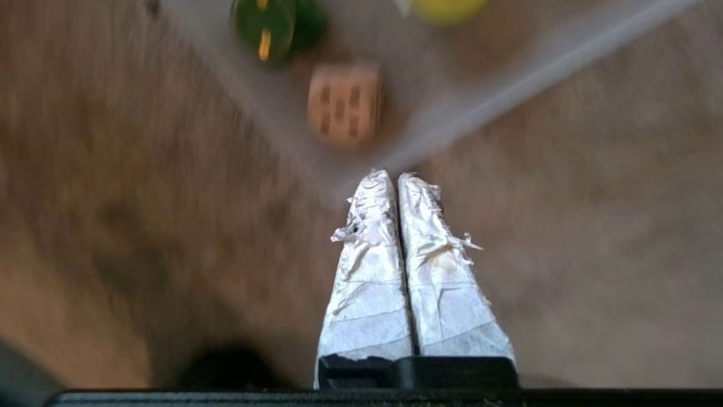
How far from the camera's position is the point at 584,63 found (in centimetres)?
26.4

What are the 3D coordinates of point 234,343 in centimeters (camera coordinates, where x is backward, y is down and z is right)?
(-50.0, 19.0, -17.7)

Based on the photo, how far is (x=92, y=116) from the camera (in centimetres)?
39.8

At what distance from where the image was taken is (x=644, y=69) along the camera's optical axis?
0.844ft

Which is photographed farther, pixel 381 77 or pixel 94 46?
pixel 94 46

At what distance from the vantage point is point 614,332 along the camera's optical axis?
348mm

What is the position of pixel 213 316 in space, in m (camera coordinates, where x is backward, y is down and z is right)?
(-0.487, 0.149, -0.201)

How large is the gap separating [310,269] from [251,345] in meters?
0.17

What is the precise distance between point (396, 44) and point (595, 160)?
184mm

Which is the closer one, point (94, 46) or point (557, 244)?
point (557, 244)

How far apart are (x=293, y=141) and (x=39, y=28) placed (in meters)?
0.29

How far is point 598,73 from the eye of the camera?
0.27 metres

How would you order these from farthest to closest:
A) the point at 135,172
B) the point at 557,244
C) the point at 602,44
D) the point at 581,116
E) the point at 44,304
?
the point at 44,304 > the point at 135,172 > the point at 557,244 > the point at 581,116 > the point at 602,44

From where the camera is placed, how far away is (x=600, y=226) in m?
0.31

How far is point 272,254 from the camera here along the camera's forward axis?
1.362 ft

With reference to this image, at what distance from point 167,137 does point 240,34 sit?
0.18 metres

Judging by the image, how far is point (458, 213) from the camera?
0.34m

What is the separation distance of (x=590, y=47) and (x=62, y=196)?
0.60m

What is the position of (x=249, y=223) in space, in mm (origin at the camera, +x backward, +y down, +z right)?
(-405, 20, -126)

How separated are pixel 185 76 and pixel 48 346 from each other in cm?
60.1

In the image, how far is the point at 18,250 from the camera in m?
0.54

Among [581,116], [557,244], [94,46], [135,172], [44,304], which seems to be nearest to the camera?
[581,116]

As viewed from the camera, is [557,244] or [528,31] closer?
[528,31]
